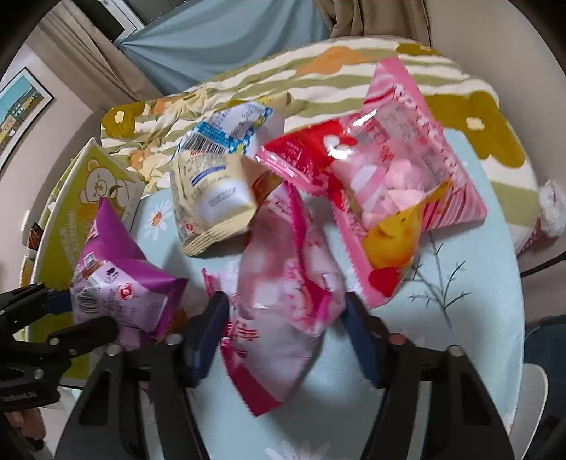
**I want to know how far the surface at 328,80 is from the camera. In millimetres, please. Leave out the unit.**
520

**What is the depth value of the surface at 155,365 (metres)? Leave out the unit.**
0.057

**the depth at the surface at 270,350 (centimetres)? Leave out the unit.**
9.5

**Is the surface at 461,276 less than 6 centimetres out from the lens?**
no

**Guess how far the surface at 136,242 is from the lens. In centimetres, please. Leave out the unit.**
23.1

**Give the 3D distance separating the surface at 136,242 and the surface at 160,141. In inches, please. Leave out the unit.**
33.6

